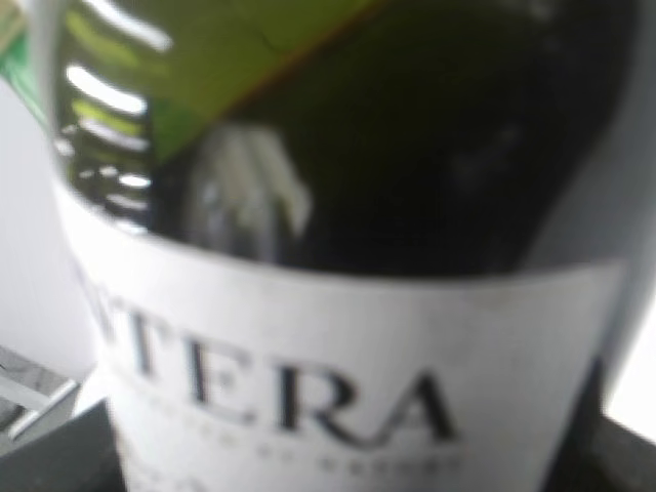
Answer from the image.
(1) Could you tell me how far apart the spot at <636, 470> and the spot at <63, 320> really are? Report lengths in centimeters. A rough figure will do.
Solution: 62 centimeters
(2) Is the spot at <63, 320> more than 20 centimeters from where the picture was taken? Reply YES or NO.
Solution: YES
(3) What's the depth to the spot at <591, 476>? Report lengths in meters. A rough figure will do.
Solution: 0.06 meters
